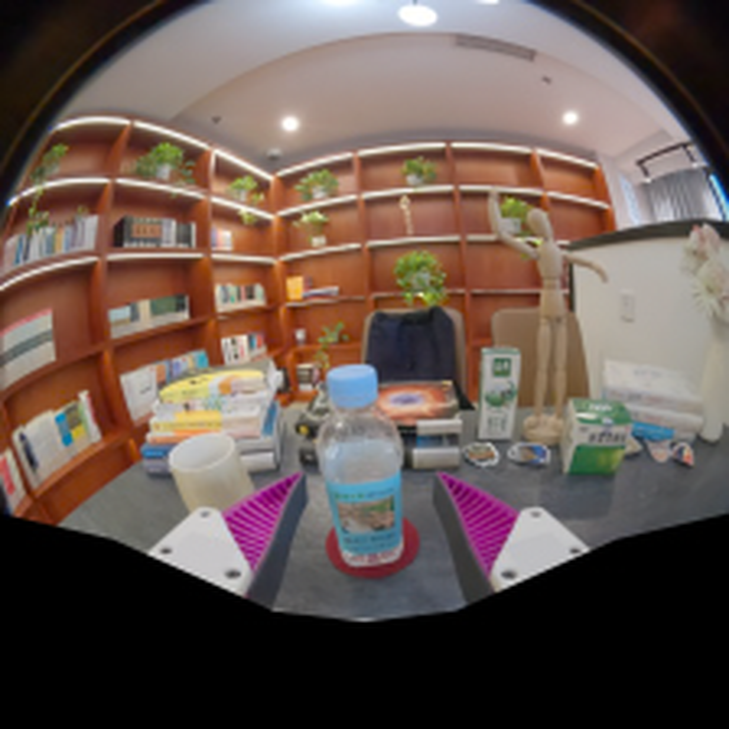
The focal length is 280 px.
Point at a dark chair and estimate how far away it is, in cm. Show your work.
Position in the image: (414, 343)
Edges: (362, 357), (463, 357)
Span in pixels = 463 − 362 = 101 px
Real span ≈ 35.6 cm
Depth = focal length × real span ÷ span in pixels = 280 × 35.6 ÷ 101 = 98.7 cm
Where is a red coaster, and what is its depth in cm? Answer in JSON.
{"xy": [411, 545], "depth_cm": 21.9}
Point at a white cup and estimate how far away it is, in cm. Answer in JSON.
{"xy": [209, 473], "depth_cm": 21.6}
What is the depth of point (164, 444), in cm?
34.1
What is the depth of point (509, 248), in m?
2.003
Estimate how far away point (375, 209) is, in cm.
219.7
